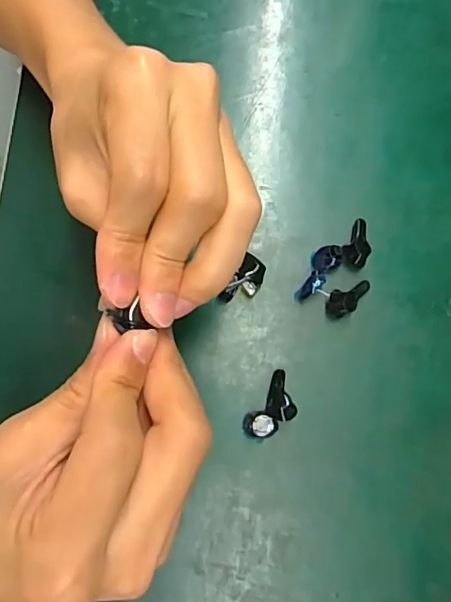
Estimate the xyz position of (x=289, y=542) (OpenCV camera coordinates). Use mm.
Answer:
(36, 136, 285)

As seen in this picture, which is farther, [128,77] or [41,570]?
[128,77]

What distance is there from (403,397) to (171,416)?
17.7 cm

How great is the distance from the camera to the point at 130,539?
0.158 metres

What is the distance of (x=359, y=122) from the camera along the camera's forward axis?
13.00 inches

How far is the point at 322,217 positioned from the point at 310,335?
7.4cm

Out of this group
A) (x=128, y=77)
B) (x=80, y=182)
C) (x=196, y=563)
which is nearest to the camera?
(x=128, y=77)

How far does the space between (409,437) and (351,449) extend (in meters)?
0.033

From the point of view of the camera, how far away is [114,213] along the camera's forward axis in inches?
6.49

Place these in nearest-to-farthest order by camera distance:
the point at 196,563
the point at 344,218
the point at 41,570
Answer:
the point at 41,570 < the point at 196,563 < the point at 344,218

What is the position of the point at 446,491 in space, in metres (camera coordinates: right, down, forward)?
(0.122, 0.106, 0.287)

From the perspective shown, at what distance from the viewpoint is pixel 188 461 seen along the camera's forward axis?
16.6 centimetres

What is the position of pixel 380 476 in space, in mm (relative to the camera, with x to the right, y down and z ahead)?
(88, 99, 290)

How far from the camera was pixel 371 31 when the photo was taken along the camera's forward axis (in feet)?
1.131

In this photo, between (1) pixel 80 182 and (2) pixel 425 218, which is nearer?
(1) pixel 80 182

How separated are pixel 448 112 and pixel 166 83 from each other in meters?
0.237

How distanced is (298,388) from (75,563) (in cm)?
18.1

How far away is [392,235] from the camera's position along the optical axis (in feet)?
1.040

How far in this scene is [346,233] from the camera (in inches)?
12.38

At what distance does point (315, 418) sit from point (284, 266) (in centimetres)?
9.3

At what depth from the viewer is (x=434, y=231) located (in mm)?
320

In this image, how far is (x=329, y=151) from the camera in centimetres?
32.6
